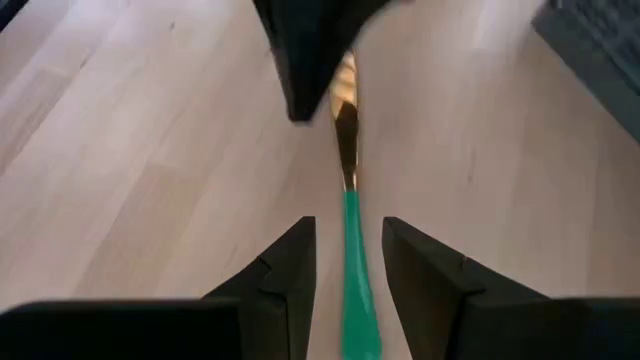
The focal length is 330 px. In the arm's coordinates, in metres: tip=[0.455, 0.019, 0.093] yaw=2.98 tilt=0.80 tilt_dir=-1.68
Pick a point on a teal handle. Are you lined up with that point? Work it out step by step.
Teal handle: pixel (352, 270)
Going straight down, the gripper lands at: (343, 274)
Gap right in the image ≈ 0.005 m
Gap up in the image ≈ 0.002 m
Image right, in the arm's axes = (cos(yaw), sin(yaw)) = (cos(2.98), sin(2.98)) = (-0.987, 0.161)
Image up, in the arm's axes = (-sin(yaw), cos(yaw)) = (-0.161, -0.987)
Move = gap right · image right + gap up · image up = 0.005 · (-0.987, 0.161) + 0.002 · (-0.161, -0.987) = (-0.005, -0.001) m
Target = tip + move = (0.455, 0.019) + (-0.005, -0.001) = (0.450, 0.018) m
Length of the move = √((-0.005)² + (-0.001)²) = 0.005 m
Lined up (within 0.02 m)? 0.005 < 0.02, so yes
